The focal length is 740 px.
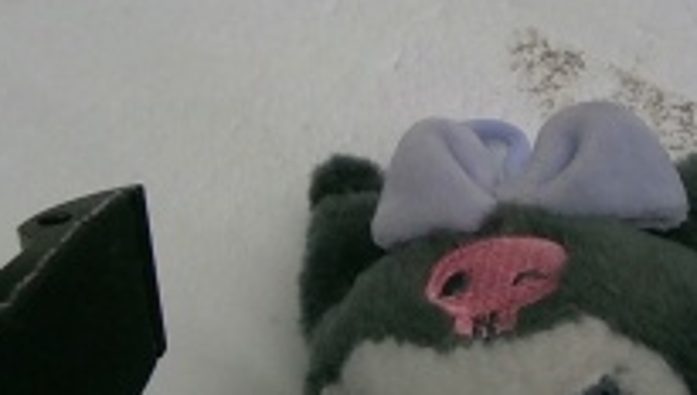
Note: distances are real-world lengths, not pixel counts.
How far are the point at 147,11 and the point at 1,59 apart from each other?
0.040 meters

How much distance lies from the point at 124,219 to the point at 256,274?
0.073 m

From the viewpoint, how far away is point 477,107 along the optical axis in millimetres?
172

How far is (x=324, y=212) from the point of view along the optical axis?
0.136 metres

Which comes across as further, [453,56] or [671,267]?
[453,56]

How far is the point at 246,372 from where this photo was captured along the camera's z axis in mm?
146

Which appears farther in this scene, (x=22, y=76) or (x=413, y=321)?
(x=22, y=76)

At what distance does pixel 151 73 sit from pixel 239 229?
5.7cm

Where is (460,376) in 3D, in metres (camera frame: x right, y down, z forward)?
(0.013, 0.021, 0.085)

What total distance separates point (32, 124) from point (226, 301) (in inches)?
3.01

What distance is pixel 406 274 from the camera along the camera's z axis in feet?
0.328

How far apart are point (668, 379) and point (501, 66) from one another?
112 mm

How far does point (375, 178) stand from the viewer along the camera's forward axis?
5.68 inches

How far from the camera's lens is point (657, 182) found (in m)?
0.104

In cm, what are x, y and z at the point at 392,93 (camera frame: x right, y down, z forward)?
(1.1, -2.5, 17.9)

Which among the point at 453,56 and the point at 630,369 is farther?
the point at 453,56

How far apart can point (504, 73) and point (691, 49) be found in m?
0.046

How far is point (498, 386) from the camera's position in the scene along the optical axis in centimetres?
8.2

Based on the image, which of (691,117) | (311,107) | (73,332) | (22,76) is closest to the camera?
(73,332)

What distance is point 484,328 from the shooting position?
0.088m

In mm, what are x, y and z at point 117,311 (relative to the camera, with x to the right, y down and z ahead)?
(-25, 12, 84)

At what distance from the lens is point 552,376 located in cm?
8.0

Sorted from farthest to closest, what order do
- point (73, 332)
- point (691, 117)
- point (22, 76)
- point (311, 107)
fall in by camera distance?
point (22, 76)
point (311, 107)
point (691, 117)
point (73, 332)
